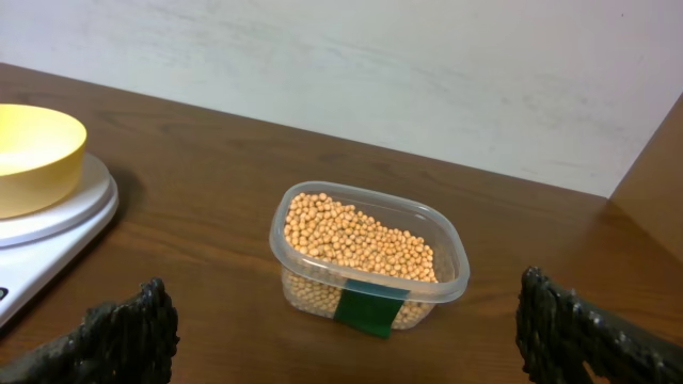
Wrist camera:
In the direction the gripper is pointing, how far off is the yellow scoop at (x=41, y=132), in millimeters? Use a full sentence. Along the gripper's pointing direction, the yellow scoop at (x=41, y=132) lies ahead of the fingertips by 221 mm.
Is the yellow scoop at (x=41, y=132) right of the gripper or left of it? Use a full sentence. Relative to the gripper, the yellow scoop at (x=41, y=132) is on the left.
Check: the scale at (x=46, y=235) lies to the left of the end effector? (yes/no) Yes.
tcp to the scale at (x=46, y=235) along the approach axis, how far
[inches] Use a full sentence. Counting only the direction the gripper points, the scale at (x=46, y=235) is ahead of the jaw tips by 6 in.
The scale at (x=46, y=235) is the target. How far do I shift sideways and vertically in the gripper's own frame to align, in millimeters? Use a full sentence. To center the scale at (x=46, y=235) on the tool axis, the gripper moves 224 mm left and 69 mm down.
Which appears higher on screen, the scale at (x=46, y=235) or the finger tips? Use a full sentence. In the image, the scale at (x=46, y=235) appears higher than the finger tips.
